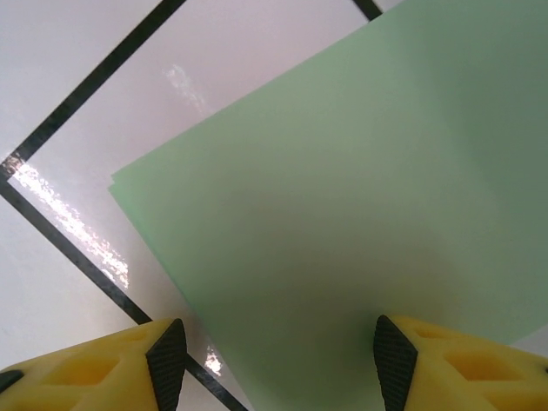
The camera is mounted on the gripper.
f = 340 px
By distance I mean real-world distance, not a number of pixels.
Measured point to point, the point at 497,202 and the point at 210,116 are 8.1 cm apart.
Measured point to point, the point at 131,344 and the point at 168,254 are 2.6 cm apart.
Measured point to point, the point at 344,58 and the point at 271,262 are 5.7 cm apart.
